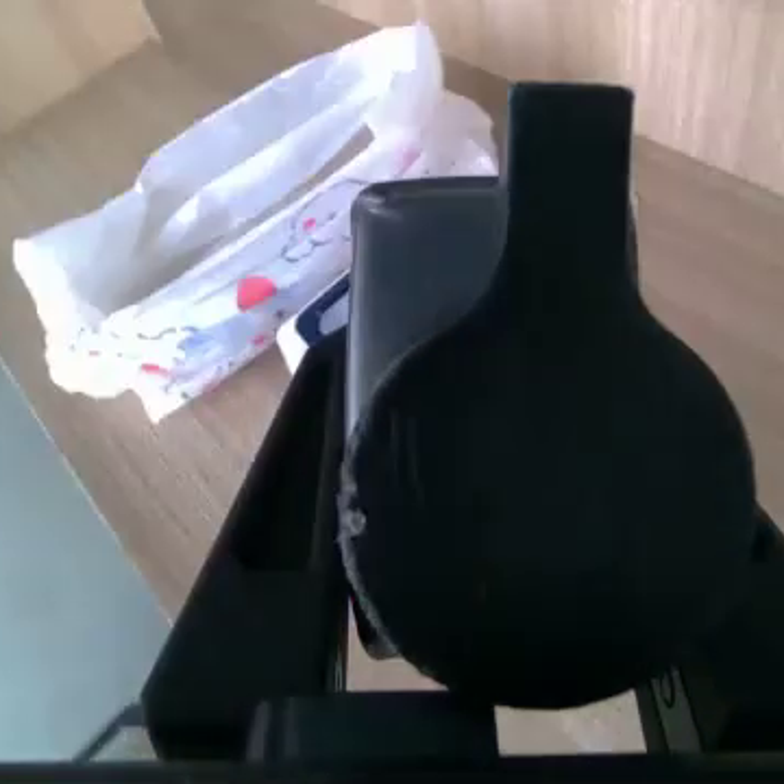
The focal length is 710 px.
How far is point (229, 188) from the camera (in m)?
0.550
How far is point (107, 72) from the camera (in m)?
0.780
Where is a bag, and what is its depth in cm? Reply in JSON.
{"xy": [201, 305], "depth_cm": 45.1}
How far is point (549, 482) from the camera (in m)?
0.060
